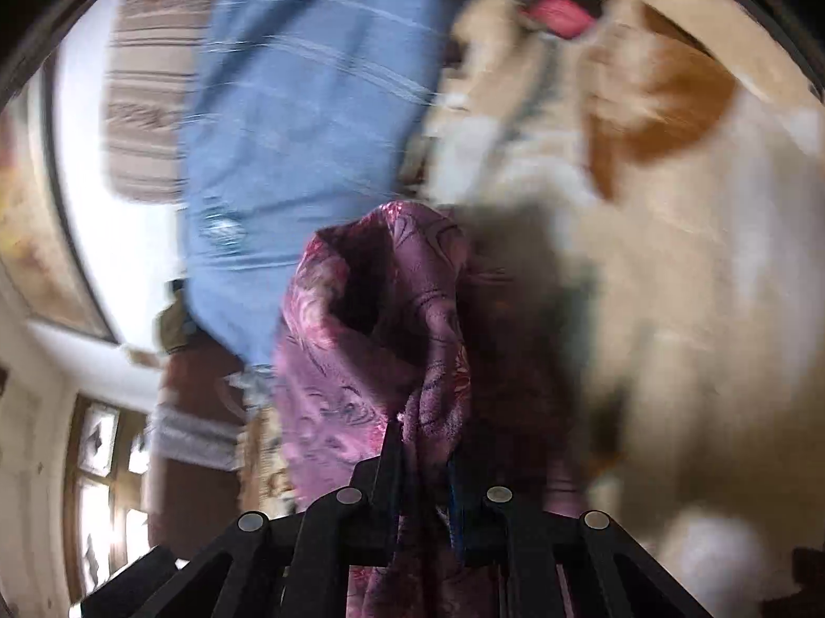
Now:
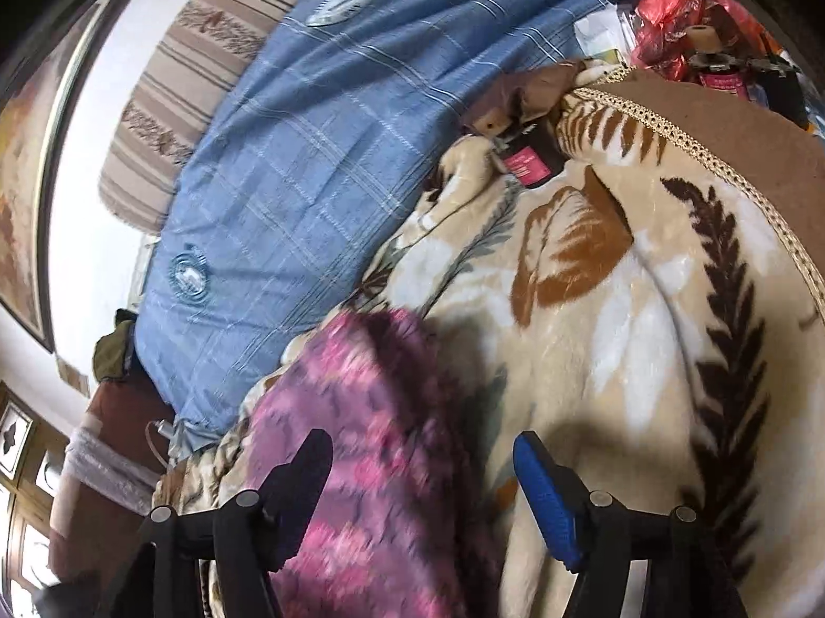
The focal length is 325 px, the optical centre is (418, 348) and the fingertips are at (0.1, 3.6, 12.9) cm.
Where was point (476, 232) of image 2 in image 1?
[519, 97]
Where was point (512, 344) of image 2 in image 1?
[601, 225]
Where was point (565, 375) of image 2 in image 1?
[697, 263]
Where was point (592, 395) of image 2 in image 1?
[741, 299]
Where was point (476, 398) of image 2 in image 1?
[556, 309]
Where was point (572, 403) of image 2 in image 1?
[715, 304]
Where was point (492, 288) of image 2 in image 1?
[556, 157]
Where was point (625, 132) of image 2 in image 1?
out of view
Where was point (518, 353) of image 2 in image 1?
[611, 236]
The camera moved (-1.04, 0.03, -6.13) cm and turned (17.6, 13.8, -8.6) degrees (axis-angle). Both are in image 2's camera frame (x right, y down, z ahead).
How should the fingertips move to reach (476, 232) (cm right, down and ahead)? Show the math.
Same point in image 1: (519, 97)
Lens distortion: too large to triangulate
Depth by eye ≈ 31.0 cm
Right of the camera ≈ 5.9 cm
Down from the camera ≈ -11.8 cm
From the fingertips = (right, down, depth) − fingertips = (5.9, -11.8, 31.0) − (0.1, 3.6, 12.9) = (5.8, -15.4, 18.1) cm
Would the fingertips close on that exact spot? no
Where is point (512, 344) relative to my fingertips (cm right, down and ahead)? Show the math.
Same point in image 1: (601, 225)
Lens distortion: too large to triangulate
Depth by eye ≈ 19.9 cm
Right of the camera ≈ 6.0 cm
Down from the camera ≈ -0.2 cm
From the fingertips = (right, down, depth) − fingertips = (6.0, -0.2, 19.9) − (0.1, 3.6, 12.9) = (5.9, -3.8, 7.0) cm
Would the fingertips close on that exact spot? no
